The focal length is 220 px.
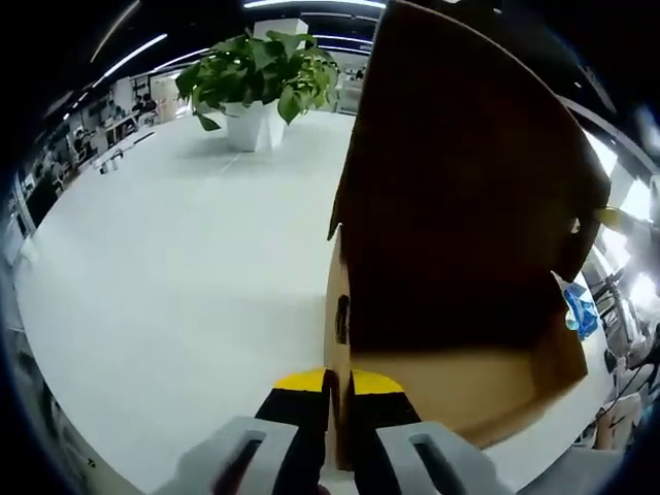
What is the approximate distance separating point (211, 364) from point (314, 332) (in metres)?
0.103

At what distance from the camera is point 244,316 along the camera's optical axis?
195 millimetres

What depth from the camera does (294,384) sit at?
87 millimetres

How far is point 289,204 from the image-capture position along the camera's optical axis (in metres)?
0.310

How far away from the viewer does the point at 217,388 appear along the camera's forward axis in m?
0.146

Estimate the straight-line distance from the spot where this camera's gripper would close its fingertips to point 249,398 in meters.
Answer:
0.098

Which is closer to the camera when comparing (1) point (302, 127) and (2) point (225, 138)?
(2) point (225, 138)

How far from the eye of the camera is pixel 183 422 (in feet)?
0.380

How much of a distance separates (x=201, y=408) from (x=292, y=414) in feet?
0.453

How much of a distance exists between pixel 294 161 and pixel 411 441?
0.466m

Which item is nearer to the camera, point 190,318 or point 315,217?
point 190,318

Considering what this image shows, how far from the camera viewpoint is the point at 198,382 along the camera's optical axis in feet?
0.473

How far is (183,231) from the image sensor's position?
0.807 feet

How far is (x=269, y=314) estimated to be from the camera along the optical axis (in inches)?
7.91

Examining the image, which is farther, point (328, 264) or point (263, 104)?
point (263, 104)

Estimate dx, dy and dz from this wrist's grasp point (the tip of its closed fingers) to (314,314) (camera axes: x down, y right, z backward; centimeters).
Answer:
(-0.6, -2.3, -8.5)

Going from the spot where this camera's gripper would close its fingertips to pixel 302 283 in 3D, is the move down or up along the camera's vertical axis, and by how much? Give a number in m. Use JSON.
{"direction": "up", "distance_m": 0.035}

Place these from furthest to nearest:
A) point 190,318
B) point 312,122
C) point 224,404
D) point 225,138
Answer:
point 312,122, point 225,138, point 190,318, point 224,404

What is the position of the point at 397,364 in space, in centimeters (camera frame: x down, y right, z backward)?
(8.7, 5.2, -17.8)

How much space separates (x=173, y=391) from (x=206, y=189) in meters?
0.321

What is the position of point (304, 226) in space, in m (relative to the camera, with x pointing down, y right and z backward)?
(-0.056, -0.047, -0.285)

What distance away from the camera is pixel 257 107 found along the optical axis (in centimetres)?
32.1

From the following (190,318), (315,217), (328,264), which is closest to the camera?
(190,318)

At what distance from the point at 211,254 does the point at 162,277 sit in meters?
0.073

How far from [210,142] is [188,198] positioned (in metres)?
0.296

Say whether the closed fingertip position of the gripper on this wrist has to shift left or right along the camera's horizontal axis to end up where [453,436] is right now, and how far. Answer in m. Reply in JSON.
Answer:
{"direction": "right", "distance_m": 0.039}

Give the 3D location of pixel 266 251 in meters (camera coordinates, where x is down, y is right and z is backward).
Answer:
(-0.020, -0.087, -0.249)
